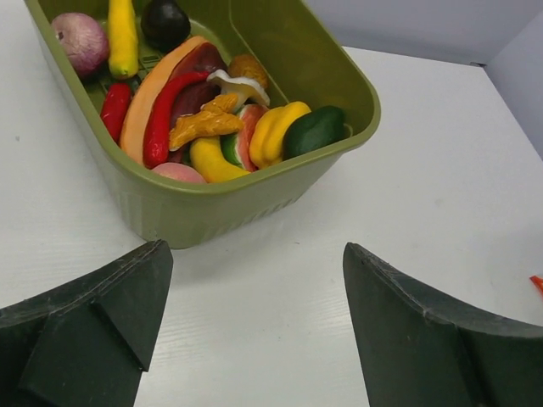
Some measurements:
Between the spot at column 92, row 319 and the spot at column 182, row 313, the lens is nearest to the spot at column 92, row 319.
From the viewpoint, the spot at column 18, row 29 is farther than the spot at column 71, row 250 by approximately 11 centimetres.
The spot at column 198, row 241 is at a depth of 39 centimetres.
